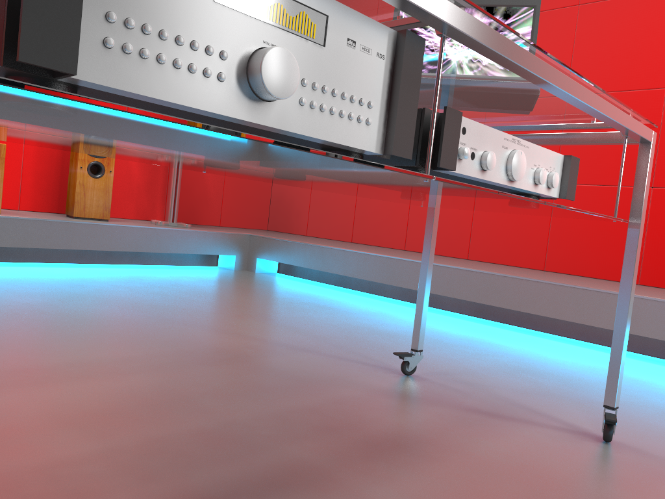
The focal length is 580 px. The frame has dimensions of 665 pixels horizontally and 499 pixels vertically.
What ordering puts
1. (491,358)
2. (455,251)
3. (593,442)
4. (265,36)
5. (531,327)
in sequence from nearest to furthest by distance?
(265,36), (593,442), (491,358), (531,327), (455,251)

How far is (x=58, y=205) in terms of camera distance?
3750mm

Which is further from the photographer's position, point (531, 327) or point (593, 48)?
point (593, 48)

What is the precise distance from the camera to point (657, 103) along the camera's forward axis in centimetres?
292

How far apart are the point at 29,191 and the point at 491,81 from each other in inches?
134

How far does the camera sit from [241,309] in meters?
2.39

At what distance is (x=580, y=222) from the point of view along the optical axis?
317 cm

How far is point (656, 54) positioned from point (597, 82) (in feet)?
0.99

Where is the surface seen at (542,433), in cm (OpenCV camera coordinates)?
(46, 40, 126)

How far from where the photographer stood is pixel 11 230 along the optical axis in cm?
285

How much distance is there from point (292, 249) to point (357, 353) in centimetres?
184

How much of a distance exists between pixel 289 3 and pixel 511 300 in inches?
88.5

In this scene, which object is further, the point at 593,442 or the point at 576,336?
the point at 576,336

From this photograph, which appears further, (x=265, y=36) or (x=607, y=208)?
(x=607, y=208)

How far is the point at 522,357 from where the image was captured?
6.71 feet

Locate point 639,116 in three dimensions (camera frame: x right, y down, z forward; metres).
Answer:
(0.61, -0.26, 1.15)

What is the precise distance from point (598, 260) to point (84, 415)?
2.77 metres

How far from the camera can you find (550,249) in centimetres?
328

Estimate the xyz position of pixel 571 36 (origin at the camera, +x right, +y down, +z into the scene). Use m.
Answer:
(1.35, -1.20, 3.24)

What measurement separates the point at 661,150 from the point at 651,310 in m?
1.12

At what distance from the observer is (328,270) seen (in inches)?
133

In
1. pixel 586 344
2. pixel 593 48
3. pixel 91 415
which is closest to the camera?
pixel 91 415

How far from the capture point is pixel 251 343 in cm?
181
